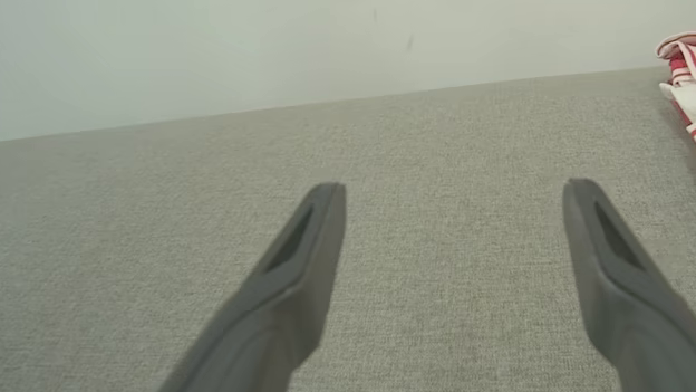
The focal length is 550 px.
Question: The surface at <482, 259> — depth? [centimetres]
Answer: Roughly 25.0cm

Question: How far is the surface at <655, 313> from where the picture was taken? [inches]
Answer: Roughly 2.8in

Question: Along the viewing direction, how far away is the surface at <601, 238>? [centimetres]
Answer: Roughly 8.4cm

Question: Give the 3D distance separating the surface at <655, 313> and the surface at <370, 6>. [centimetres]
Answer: Roughly 57.8cm

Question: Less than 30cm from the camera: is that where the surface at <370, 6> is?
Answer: No

